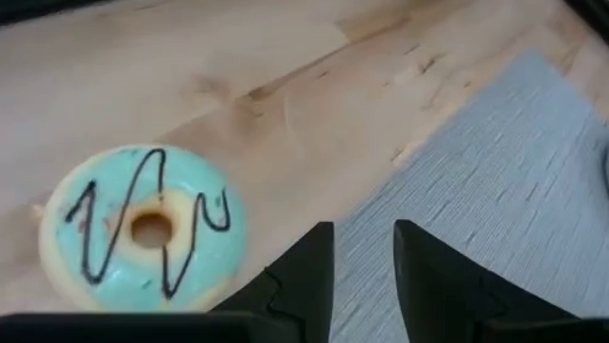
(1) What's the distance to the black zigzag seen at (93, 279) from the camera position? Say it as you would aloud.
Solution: fifteen centimetres
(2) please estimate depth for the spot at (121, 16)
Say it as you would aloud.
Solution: twenty-five centimetres
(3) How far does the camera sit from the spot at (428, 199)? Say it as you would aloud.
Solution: twenty-seven centimetres
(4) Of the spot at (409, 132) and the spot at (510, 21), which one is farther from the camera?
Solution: the spot at (510, 21)
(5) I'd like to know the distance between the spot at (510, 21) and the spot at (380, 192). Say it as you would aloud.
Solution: thirty-three centimetres
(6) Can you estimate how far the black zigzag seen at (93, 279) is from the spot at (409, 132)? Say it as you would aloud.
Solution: twenty-three centimetres
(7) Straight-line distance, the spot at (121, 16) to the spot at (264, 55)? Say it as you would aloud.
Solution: nine centimetres
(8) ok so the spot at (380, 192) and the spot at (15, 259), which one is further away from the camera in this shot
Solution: the spot at (380, 192)
